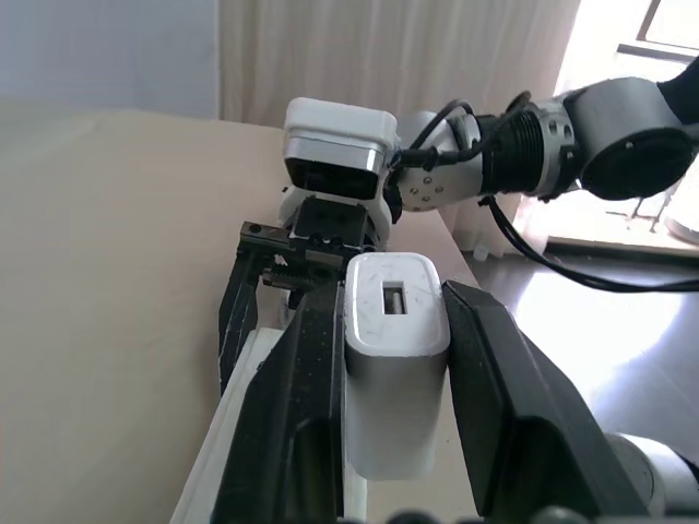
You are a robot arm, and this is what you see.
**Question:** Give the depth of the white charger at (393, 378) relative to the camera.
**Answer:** About 0.086 metres from the camera.

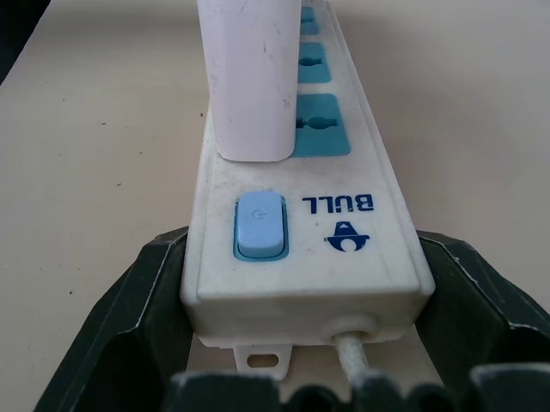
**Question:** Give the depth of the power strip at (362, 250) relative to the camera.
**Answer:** About 0.076 metres from the camera.

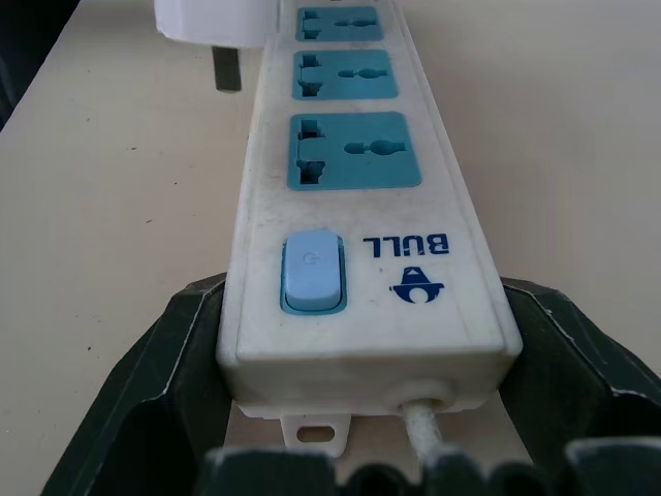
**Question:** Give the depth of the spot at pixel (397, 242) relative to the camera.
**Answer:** About 0.082 metres from the camera.

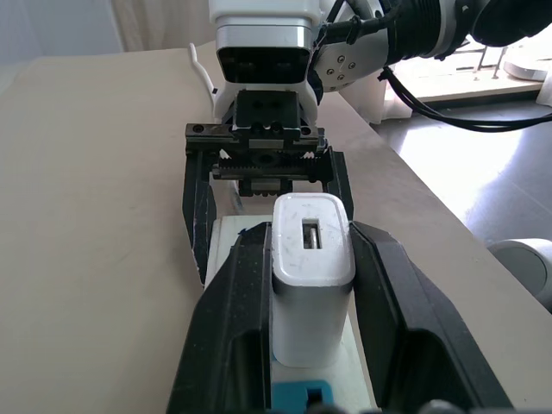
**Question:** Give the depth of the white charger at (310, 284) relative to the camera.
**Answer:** About 0.084 metres from the camera.

